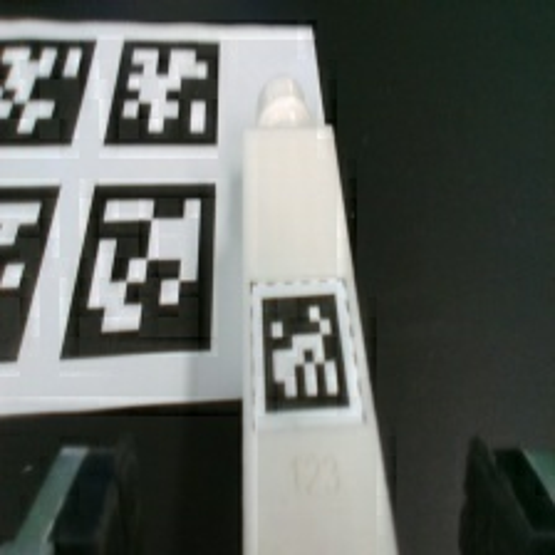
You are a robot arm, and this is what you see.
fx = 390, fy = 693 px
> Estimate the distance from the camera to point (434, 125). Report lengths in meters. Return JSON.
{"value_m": 0.186}
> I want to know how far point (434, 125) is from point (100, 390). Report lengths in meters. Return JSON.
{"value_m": 0.156}
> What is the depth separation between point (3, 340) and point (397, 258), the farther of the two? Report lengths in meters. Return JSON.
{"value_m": 0.024}
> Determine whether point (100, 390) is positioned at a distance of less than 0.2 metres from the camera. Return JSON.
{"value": true}
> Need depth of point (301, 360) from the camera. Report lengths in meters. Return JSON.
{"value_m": 0.095}
